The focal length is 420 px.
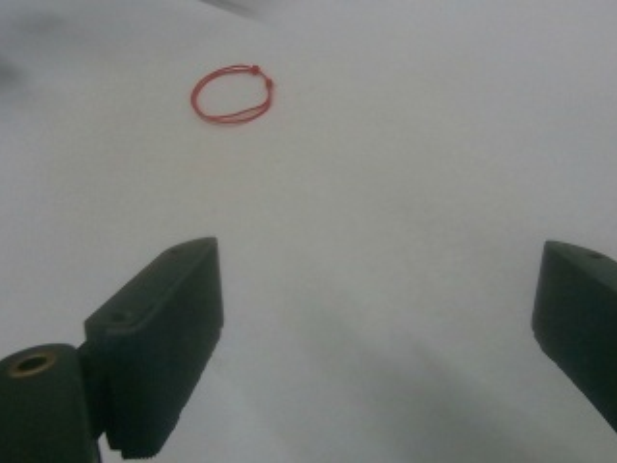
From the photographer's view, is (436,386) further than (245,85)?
No

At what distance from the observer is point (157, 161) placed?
21.8cm

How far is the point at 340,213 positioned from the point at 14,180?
172 mm

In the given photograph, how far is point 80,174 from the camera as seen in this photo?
0.726ft

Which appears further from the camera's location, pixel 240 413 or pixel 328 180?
pixel 328 180

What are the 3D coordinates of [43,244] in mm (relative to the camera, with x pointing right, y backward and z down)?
(-119, -197, 6)

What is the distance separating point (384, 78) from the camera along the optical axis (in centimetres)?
23.0

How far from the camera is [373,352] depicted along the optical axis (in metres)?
0.144

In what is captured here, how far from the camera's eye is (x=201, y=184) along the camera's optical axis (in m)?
0.203

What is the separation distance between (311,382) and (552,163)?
14.0 cm

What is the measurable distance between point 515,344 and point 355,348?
5.4 centimetres

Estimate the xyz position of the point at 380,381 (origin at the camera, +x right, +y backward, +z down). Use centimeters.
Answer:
(2.4, -13.7, 5.0)

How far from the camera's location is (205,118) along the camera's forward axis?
23.3 centimetres

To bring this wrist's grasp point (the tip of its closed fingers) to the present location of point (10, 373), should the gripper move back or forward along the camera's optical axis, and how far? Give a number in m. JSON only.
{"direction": "back", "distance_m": 0.050}

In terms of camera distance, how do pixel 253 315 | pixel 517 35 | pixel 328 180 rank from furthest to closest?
1. pixel 517 35
2. pixel 328 180
3. pixel 253 315

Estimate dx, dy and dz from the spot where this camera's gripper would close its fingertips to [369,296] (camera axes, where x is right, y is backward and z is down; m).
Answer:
(0.006, -0.044, 0.018)

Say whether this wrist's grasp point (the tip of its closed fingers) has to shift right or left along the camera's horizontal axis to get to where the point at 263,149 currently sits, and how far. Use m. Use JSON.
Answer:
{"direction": "left", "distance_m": 0.039}

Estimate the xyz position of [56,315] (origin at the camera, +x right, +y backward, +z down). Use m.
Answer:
(-0.099, -0.173, 0.033)

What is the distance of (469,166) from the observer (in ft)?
0.604

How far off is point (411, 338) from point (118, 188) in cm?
15.6

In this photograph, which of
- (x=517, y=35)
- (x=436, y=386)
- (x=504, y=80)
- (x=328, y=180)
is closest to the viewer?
(x=436, y=386)

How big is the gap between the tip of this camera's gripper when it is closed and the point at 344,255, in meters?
0.057

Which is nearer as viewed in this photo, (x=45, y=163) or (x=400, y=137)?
(x=400, y=137)

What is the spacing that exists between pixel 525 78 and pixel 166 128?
0.194 meters

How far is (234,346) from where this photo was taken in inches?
6.04

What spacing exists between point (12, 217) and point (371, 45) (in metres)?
0.212

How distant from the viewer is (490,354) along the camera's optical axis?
0.447ft
